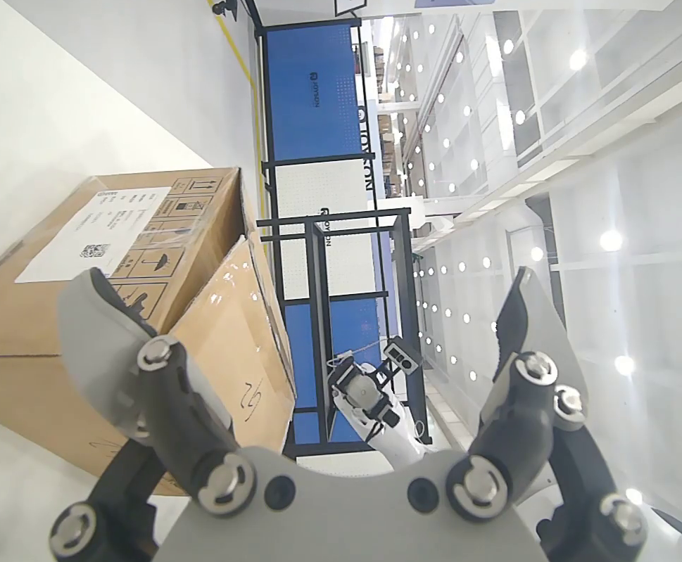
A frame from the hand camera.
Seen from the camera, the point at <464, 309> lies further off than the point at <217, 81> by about 4.12 m.
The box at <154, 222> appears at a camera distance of 0.28 m.
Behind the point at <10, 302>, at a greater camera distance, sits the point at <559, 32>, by 3.64 m.
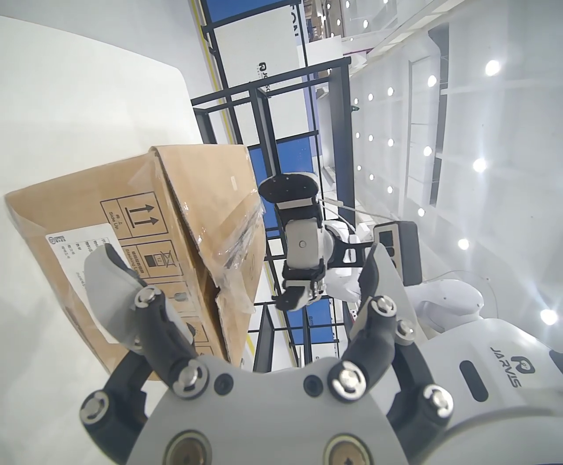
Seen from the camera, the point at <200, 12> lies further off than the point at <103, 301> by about 2.18 m.
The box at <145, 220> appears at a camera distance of 0.16 m.
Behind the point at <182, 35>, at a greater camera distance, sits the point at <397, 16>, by 1.30 m.
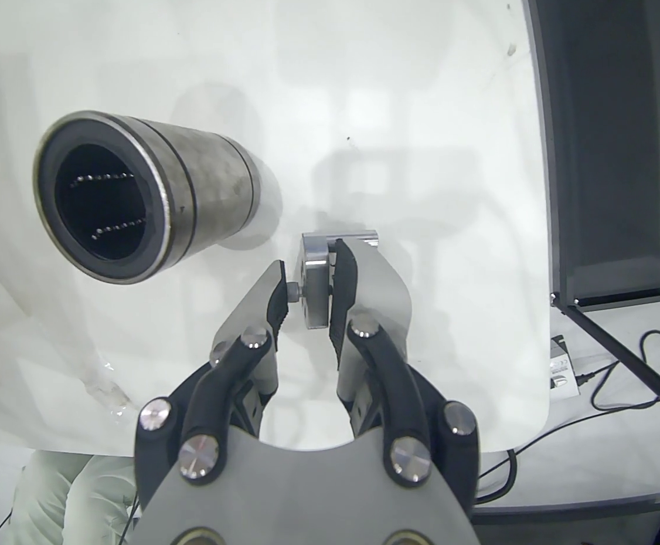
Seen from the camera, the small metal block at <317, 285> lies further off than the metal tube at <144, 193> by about 0.05 m.
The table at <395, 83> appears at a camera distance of 0.11 m.
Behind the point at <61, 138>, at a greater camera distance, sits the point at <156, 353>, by 0.12 m.
